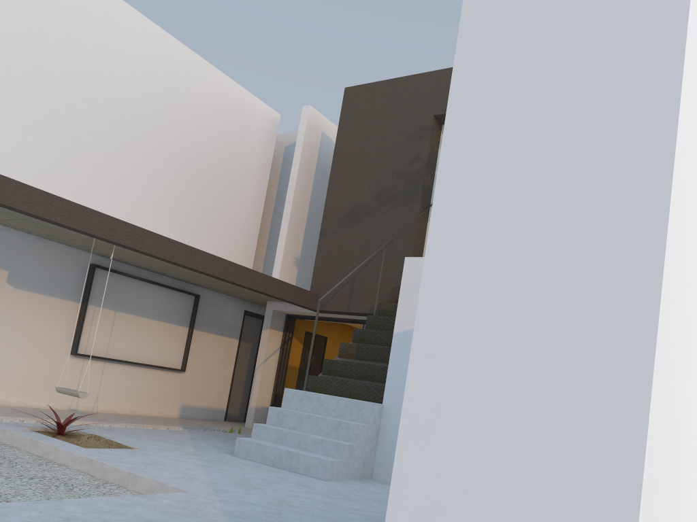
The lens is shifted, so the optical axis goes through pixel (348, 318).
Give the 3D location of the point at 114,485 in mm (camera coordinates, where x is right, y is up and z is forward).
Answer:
(-1645, -1180, 4215)

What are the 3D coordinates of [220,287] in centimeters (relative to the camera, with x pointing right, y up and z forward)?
(-206, 49, 966)

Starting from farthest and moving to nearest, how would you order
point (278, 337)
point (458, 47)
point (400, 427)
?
point (278, 337)
point (458, 47)
point (400, 427)

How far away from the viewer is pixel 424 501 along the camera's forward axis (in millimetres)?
1247

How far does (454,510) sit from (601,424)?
1.10 feet

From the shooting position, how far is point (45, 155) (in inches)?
305

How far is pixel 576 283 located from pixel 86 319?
8274 millimetres

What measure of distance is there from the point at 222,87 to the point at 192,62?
2.18ft

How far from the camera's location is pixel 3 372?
24.6ft

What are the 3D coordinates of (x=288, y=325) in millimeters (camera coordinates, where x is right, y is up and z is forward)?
(-1052, -145, 10619)

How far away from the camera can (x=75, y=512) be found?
2939 millimetres

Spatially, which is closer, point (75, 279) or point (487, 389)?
point (487, 389)

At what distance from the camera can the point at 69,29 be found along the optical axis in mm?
7911

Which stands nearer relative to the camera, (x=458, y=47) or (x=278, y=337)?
(x=458, y=47)

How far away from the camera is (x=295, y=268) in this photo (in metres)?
10.7

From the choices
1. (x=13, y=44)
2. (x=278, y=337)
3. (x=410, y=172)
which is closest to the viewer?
(x=13, y=44)

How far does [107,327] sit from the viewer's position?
340 inches

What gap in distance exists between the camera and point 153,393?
30.8 feet

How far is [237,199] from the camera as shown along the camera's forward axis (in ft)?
34.7

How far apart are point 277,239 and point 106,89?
13.8 ft

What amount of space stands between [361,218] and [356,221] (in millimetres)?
90

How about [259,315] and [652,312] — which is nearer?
[652,312]

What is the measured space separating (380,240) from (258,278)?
76.1 inches
